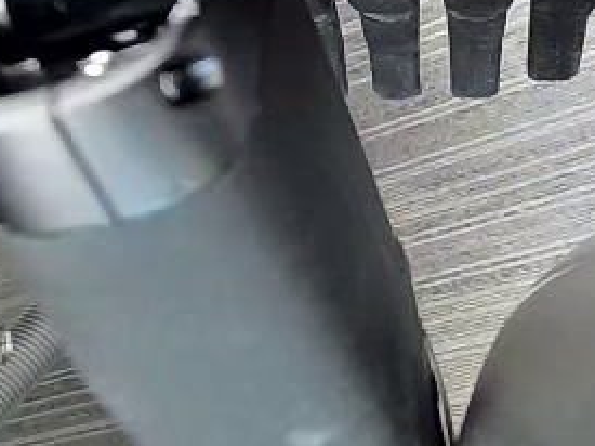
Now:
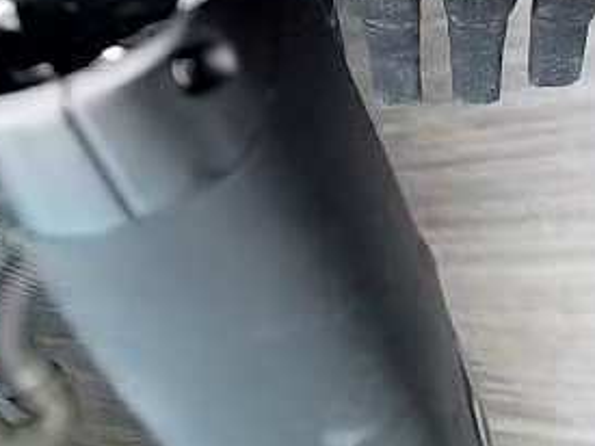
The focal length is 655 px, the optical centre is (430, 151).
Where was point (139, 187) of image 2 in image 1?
moved
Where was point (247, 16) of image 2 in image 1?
on the gripper
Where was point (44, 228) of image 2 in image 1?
on the gripper
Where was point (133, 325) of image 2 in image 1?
on the gripper
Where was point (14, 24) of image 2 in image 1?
on the gripper
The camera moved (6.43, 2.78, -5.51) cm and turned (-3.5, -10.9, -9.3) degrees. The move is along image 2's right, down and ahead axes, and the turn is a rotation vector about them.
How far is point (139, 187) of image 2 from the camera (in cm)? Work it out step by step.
Same point in image 1: it moved, so can't triangulate
Depth: about 5.2 cm
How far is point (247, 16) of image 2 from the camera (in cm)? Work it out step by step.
Same point in image 1: it moves with the camera, so can't triangulate
Depth: about 5.7 cm
